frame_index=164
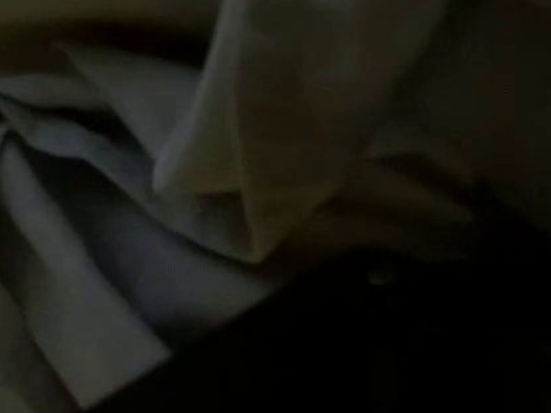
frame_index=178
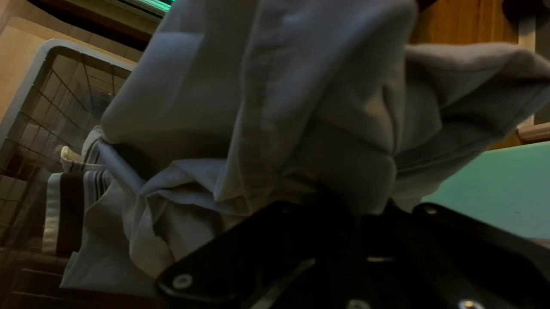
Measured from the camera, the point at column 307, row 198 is 12.2 centimeters away.
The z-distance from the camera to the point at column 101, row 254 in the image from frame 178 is 48.9 centimeters.
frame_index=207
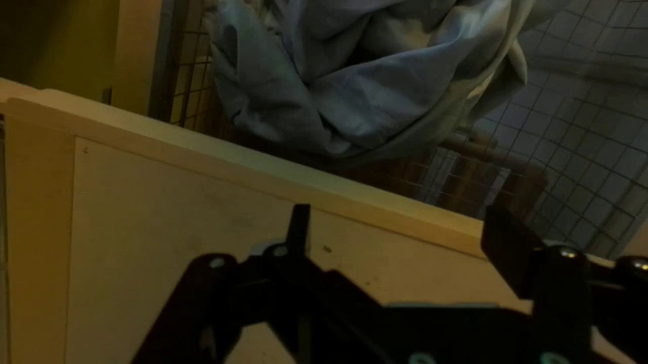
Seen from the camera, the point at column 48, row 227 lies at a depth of 27.8 centimeters.
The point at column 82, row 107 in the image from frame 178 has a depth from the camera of 48.4 centimeters.
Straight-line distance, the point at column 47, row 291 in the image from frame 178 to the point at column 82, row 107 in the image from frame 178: 28.8 centimeters.
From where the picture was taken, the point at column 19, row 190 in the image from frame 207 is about 26.6 centimeters away.
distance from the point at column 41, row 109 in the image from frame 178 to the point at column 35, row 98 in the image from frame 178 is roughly 2.9 centimeters
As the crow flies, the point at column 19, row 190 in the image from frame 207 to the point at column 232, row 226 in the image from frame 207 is 15.3 centimeters.
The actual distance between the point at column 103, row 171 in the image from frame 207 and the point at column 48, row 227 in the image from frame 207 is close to 7.0 centimeters.
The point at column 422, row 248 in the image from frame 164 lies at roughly 13.0 centimeters from the camera.
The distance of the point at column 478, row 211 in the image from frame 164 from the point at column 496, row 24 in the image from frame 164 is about 2.7 centimeters.
